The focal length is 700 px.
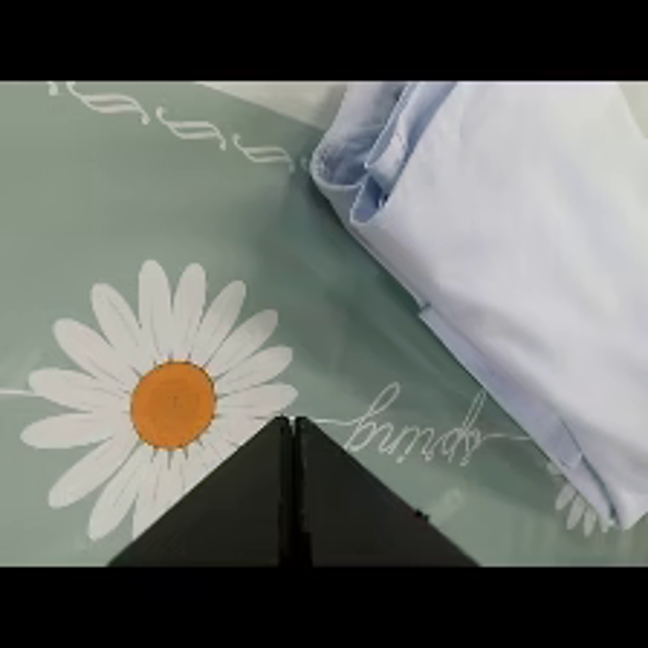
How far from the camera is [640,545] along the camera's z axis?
496mm

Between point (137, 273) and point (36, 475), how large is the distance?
0.09 meters

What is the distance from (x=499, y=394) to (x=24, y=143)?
275 millimetres

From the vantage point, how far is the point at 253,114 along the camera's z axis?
0.969ft

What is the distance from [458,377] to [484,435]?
1.64 inches

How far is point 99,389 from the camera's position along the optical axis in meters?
0.27

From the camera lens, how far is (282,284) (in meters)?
0.31

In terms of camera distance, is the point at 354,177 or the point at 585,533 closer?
the point at 354,177

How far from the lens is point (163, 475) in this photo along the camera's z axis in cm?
28.9

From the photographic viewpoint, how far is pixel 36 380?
0.845ft

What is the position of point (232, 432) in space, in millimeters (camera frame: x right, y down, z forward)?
(-30, 43, 304)

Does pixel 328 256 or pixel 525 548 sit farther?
pixel 525 548

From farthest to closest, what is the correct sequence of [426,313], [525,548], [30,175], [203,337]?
[525,548] > [426,313] > [203,337] > [30,175]

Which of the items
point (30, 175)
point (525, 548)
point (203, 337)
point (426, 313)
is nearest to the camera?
point (30, 175)

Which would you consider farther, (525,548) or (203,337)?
(525,548)

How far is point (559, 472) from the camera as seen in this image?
1.427ft

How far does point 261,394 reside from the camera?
31.1 centimetres

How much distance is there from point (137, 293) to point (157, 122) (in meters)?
0.07

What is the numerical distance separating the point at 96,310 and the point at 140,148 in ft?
0.21

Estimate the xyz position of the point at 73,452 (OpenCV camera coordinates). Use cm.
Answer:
(-8.8, 4.5, 26.7)

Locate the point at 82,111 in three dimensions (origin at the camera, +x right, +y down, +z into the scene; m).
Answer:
(-0.081, -0.083, 0.258)

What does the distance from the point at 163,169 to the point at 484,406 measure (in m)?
0.22

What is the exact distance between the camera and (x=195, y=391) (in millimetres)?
293
